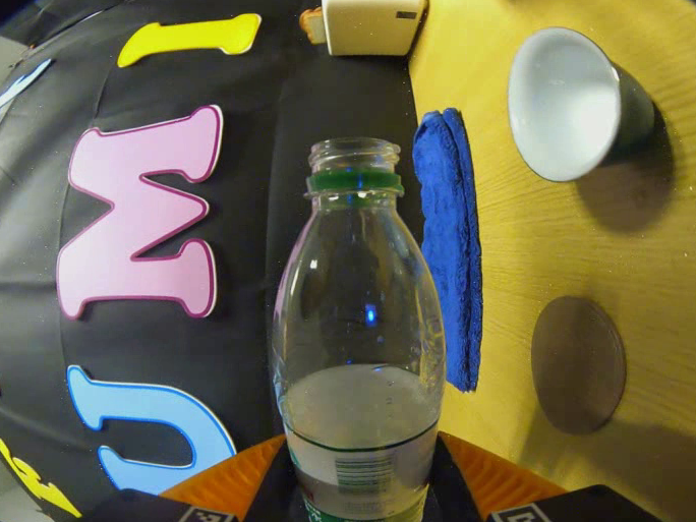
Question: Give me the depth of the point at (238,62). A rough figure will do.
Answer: 46 cm.

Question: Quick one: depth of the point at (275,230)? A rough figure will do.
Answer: 46 cm.

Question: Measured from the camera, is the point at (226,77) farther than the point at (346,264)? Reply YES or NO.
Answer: YES.

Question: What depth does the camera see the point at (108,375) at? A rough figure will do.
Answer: 40 cm.

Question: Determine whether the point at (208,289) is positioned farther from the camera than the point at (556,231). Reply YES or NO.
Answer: YES.

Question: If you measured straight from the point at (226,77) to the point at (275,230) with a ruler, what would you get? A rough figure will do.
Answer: 33 cm.

